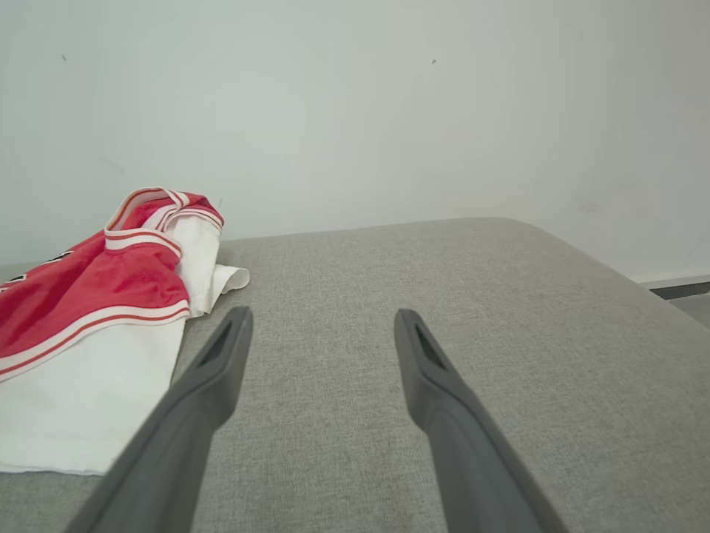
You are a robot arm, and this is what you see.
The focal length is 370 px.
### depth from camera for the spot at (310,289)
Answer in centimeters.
31.6 cm

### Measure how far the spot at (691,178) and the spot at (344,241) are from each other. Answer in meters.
0.787 m

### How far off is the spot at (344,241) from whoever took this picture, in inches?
16.6 in

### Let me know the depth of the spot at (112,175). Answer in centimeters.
55.8 cm

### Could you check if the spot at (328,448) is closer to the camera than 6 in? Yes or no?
no

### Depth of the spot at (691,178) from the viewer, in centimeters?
76.2 cm

